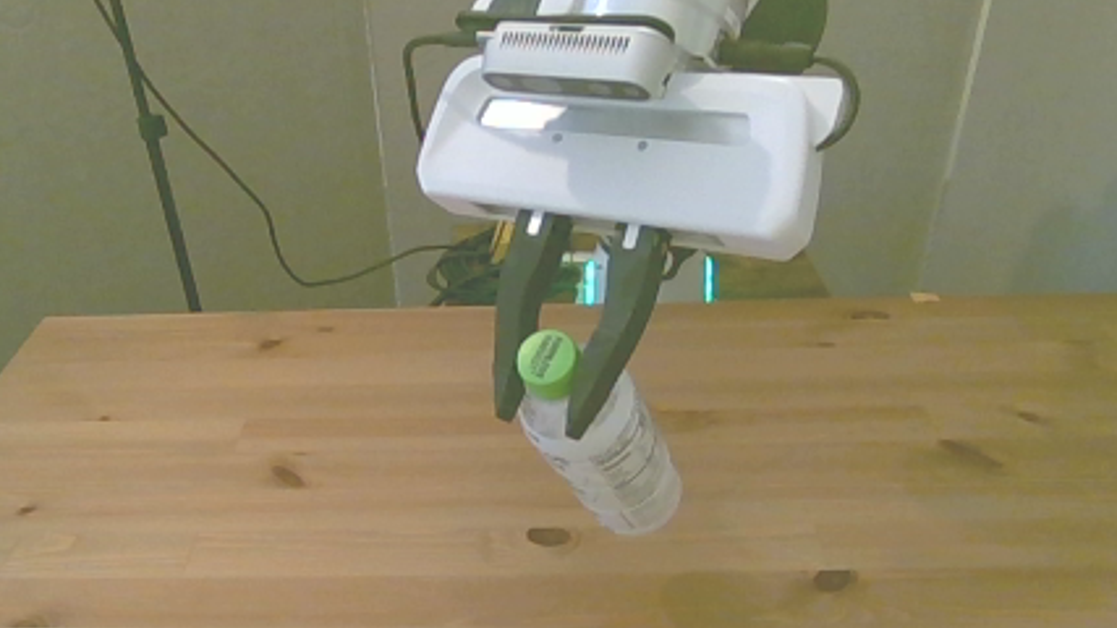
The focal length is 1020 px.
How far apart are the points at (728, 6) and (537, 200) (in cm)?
12.5
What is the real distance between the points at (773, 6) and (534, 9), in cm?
15.7
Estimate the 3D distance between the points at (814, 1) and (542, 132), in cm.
19.7
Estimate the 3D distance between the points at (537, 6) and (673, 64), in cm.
7.3
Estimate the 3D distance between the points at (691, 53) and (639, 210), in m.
0.075
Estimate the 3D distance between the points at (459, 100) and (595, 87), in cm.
7.5
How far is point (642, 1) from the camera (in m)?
0.456
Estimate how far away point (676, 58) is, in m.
0.463
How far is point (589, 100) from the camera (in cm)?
48.4
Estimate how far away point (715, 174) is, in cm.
44.5
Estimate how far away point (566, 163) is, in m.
0.481
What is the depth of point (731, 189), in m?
0.440
